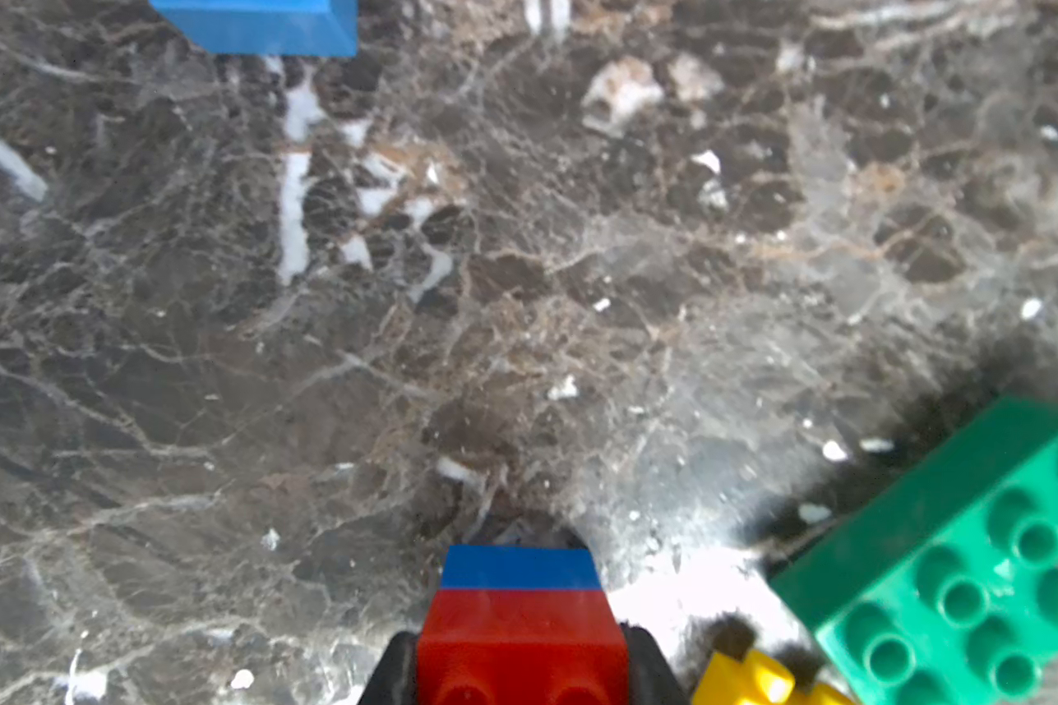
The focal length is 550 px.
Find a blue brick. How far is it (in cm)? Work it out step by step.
Pixel: (502, 569)
Edge pixels: (444, 567), (595, 569)
Apparent size = sqrt((595 - 444)^2 + (569 - 567)^2) = 151 px
Actual size ≈ 3.0 cm
Depth = focal length * actual size / apparent size = 550 * 3.0 / 151 = 10.9 cm
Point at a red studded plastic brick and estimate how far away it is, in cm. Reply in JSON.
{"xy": [519, 654], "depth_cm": 8.0}
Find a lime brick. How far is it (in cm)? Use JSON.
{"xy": [991, 565], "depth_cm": 10.2}
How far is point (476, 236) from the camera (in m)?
0.117
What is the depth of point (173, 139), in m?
0.116
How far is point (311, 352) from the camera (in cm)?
11.9
